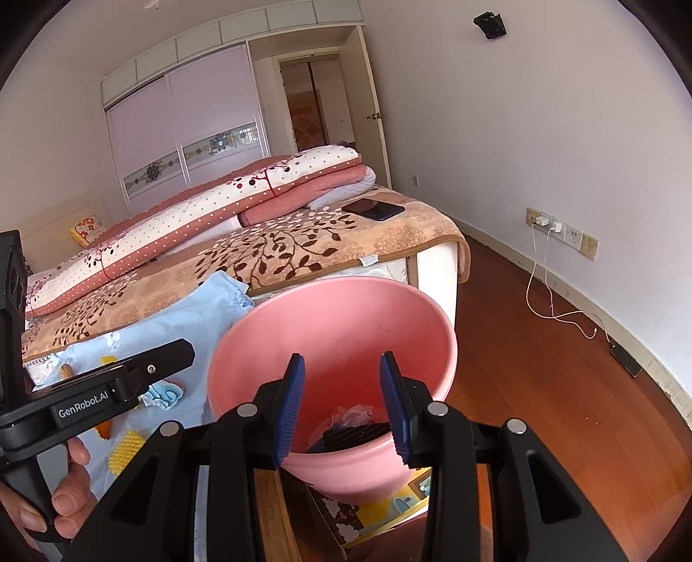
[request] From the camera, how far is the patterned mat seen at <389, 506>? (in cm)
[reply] 26.6
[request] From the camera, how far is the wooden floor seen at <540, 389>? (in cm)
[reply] 60.9
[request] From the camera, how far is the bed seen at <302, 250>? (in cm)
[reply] 49.0
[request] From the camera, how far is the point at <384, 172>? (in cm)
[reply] 249.2
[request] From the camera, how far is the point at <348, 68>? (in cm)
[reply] 226.7
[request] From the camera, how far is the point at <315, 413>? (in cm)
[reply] 36.6
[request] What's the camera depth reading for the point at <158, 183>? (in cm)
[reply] 213.9
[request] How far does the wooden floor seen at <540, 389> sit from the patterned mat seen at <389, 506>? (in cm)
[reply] 63.7
